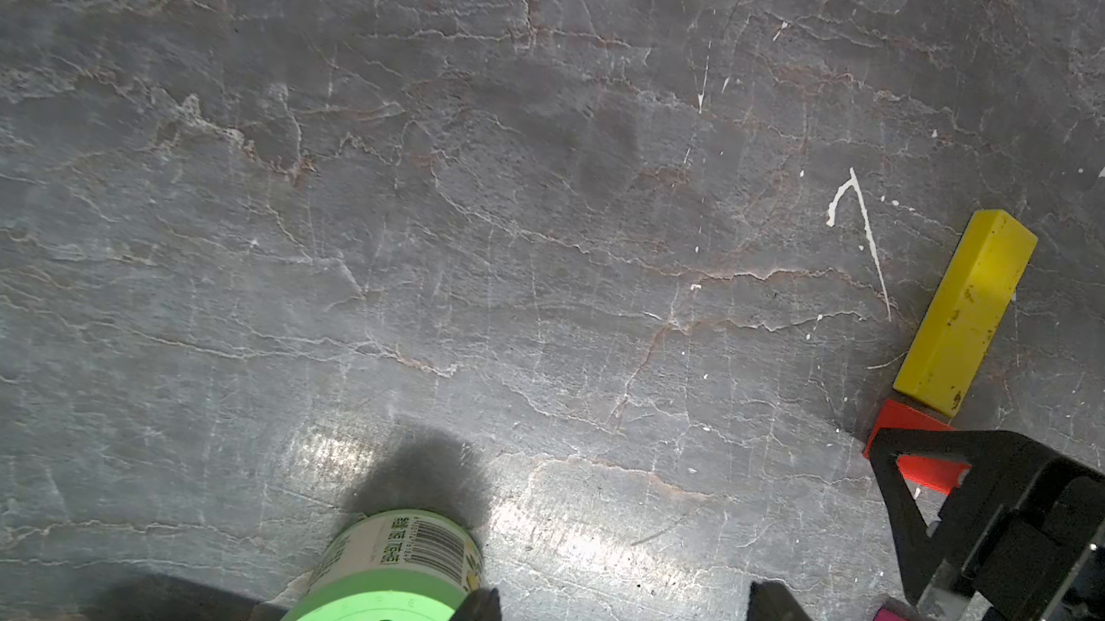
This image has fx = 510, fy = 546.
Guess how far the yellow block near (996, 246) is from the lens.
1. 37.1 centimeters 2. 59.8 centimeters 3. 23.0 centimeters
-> 3. 23.0 centimeters
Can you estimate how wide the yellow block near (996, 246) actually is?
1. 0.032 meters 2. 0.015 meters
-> 1. 0.032 meters
